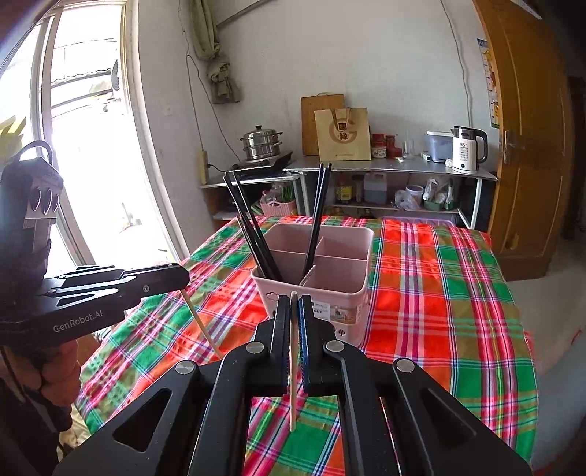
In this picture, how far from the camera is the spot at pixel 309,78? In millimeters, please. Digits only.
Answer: 1261
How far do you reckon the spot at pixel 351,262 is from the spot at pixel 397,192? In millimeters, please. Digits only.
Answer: 1315
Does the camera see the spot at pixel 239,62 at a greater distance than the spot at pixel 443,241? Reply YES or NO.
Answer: YES
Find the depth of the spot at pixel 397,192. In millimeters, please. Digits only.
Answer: 1357
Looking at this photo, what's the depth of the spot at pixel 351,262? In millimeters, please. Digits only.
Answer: 265
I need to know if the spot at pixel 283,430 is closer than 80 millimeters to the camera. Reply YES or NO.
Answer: NO
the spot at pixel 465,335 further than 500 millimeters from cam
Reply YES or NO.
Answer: NO
